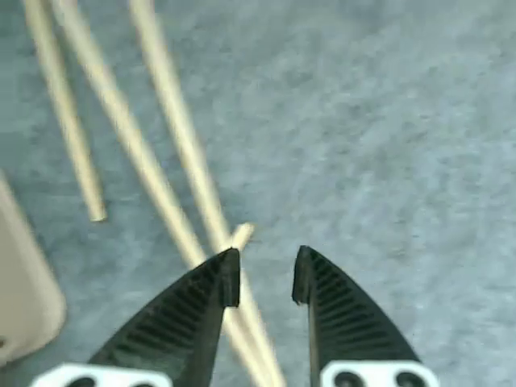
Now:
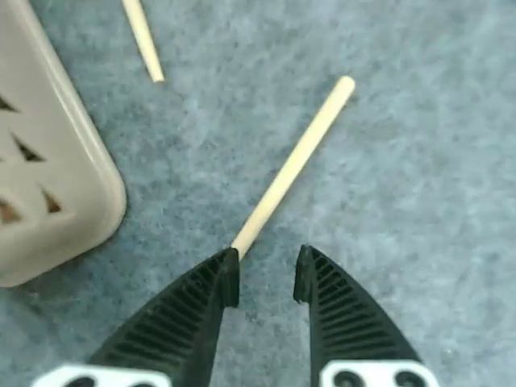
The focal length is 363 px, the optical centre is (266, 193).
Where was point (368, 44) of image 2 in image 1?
[271, 202]
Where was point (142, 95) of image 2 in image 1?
[84, 225]
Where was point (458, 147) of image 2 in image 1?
hidden
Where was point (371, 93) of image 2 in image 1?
[272, 239]
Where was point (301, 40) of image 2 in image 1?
[220, 194]
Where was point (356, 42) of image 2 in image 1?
[262, 199]
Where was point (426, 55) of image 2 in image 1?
[313, 214]
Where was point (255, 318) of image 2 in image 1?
out of view
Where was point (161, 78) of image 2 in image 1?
[102, 214]
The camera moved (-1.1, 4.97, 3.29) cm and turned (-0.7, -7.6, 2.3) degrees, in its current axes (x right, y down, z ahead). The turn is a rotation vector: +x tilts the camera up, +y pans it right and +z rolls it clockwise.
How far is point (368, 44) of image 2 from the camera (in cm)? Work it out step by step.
Same point in image 1: (271, 202)
Lens distortion: small
Without the rotation = (271, 202) rotated by (0.7, 7.6, -2.3) degrees = (320, 196)
Parallax in y = 196 - 44 = 152 px
Pixels from centre = 196 - 193 = 3 px
Depth = (focal length * move down - pixels from centre * move ahead) / parallax = (363 * 4.97 - 3 * 3.29) / 152 = (1804.11 - 9.87) / 152 = 1794.24 / 152 = 11.8 cm
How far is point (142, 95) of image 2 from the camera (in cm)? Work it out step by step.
Same point in image 1: (84, 225)
Lens distortion: small
Without the rotation = (84, 225) rotated by (0.7, 7.6, -2.3) degrees = (142, 225)
Parallax in y = 225 - 95 = 130 px
Pixels from centre = 225 - 193 = 32 px
Depth = (focal length * move down - pixels from centre * move ahead) / parallax = (363 * 4.97 - 32 * 3.29) / 130 = (1804.11 - 105.28) / 130 = 1698.83 / 130 = 13.1 cm
